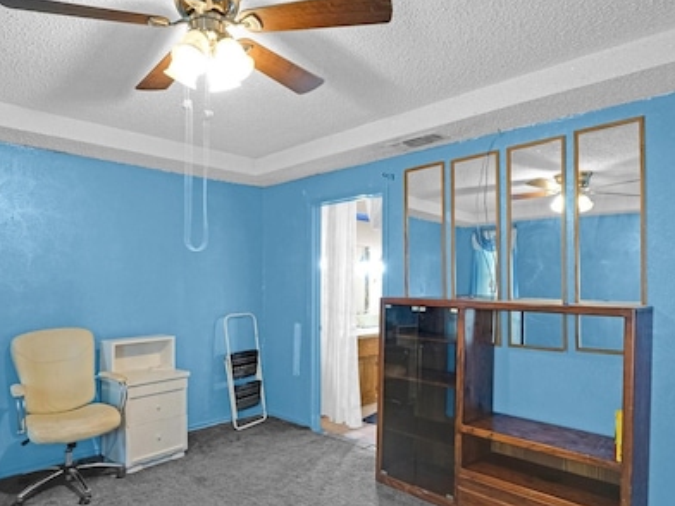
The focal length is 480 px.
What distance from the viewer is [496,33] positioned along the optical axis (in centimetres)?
242

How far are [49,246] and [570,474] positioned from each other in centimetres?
377

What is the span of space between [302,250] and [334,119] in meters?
1.47

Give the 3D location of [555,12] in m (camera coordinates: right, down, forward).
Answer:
(0.89, -1.01, 2.28)

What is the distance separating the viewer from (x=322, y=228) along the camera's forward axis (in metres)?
4.62

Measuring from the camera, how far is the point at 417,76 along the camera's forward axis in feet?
9.31

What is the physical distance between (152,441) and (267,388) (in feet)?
5.32

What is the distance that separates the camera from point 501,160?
3407mm

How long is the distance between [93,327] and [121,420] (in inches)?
33.4

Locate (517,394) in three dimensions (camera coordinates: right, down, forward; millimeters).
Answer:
(1129, 926, 3231)

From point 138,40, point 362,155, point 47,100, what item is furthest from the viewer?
point 362,155

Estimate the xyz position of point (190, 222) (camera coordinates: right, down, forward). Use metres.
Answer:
(-1.37, -0.27, 4.27)

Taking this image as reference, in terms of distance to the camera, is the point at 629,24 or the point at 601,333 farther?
the point at 601,333

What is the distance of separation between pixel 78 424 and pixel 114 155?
203 centimetres

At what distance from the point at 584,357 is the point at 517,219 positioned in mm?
925

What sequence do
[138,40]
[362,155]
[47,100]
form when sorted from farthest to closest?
[362,155], [47,100], [138,40]

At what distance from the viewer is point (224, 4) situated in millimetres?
1781

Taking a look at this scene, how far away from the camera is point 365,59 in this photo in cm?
260

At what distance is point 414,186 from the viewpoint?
3.87 m

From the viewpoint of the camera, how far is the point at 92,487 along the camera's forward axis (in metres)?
2.90

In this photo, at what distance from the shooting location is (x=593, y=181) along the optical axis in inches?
120

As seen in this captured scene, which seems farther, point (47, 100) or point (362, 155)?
point (362, 155)

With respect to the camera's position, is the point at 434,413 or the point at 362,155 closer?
the point at 434,413
